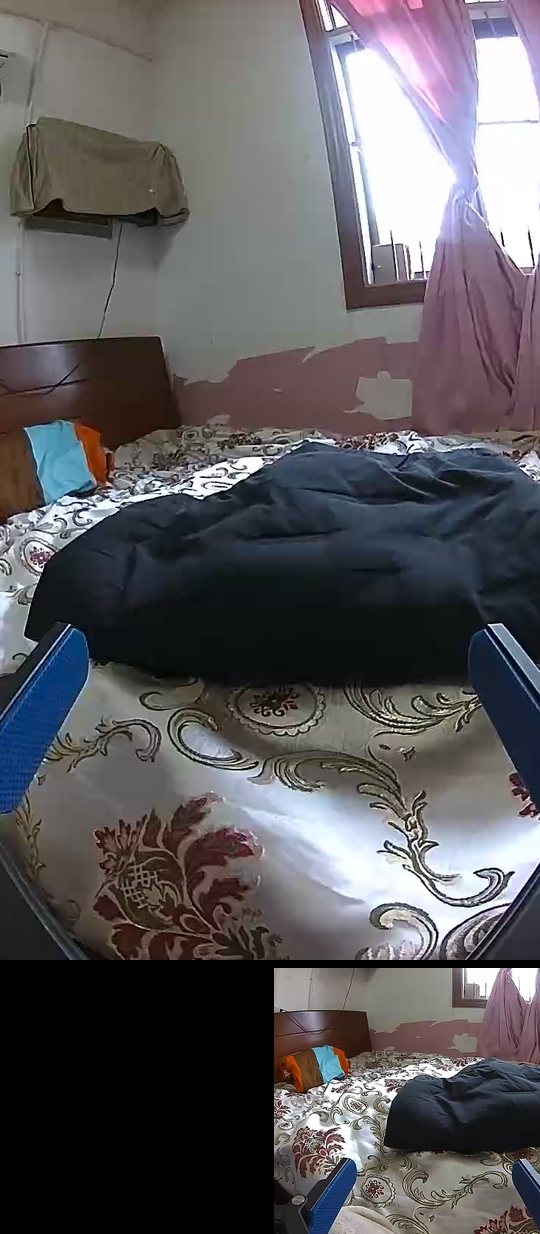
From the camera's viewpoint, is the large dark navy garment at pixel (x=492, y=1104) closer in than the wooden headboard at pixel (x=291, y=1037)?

Yes.

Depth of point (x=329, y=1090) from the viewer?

959 millimetres.

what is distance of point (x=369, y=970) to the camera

1646 millimetres.

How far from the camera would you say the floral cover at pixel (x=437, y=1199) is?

277 millimetres.

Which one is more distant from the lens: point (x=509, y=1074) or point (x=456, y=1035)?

Point (x=456, y=1035).

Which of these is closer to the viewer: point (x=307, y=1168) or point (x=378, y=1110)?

Point (x=307, y=1168).

